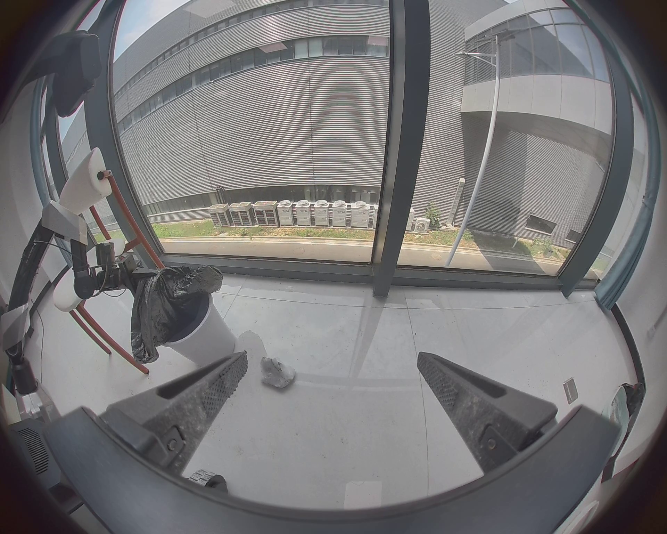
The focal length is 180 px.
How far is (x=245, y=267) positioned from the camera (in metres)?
0.852

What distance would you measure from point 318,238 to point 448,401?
2.500 ft

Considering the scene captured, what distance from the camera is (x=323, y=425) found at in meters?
0.413

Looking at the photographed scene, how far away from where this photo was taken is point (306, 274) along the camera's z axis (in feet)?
2.726

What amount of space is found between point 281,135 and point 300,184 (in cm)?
18.8

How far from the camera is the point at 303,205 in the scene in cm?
69.2

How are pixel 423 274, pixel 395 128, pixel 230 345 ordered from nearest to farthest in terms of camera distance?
pixel 395 128 → pixel 230 345 → pixel 423 274

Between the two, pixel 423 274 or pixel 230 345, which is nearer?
pixel 230 345

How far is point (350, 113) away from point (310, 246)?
553mm

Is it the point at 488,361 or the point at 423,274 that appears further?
the point at 423,274

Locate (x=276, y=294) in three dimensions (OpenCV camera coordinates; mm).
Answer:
(-253, 115, 781)

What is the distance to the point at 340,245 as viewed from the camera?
80.7 centimetres

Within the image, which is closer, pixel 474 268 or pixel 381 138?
pixel 381 138

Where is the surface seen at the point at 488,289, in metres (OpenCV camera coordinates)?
(0.815, 0.110, 0.760)

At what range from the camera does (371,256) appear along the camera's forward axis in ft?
2.683

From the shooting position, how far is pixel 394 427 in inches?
15.62

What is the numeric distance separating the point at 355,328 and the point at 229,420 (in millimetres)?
531

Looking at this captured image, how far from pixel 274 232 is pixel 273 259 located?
5.88 inches

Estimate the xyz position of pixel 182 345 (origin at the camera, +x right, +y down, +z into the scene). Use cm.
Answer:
(-38.4, 19.7, 35.6)

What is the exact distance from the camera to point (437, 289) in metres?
0.782

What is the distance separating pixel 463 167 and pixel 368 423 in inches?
34.12

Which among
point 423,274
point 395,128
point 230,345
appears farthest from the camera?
point 423,274

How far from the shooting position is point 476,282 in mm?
758
